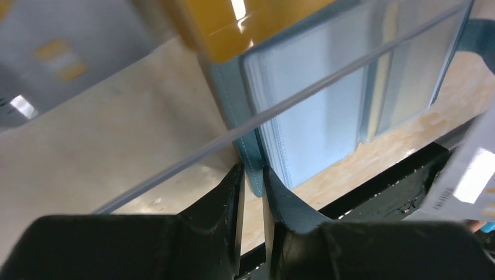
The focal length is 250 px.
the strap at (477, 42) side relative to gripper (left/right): right
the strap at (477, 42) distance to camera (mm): 160
